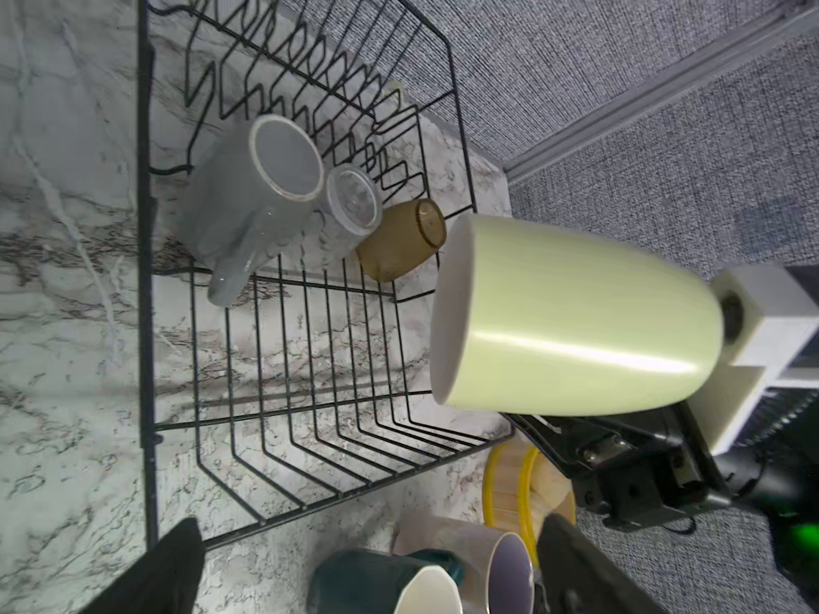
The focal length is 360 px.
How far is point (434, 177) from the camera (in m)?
0.571
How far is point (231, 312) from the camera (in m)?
0.310
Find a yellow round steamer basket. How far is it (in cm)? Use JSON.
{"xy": [512, 459], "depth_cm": 51.4}
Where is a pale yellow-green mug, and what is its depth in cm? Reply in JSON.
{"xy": [573, 326], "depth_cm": 11.9}
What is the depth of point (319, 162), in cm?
23.9
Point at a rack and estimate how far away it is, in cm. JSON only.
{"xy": [282, 400], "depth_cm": 33.0}
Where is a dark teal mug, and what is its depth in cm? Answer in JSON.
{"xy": [383, 600], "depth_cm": 24.9}
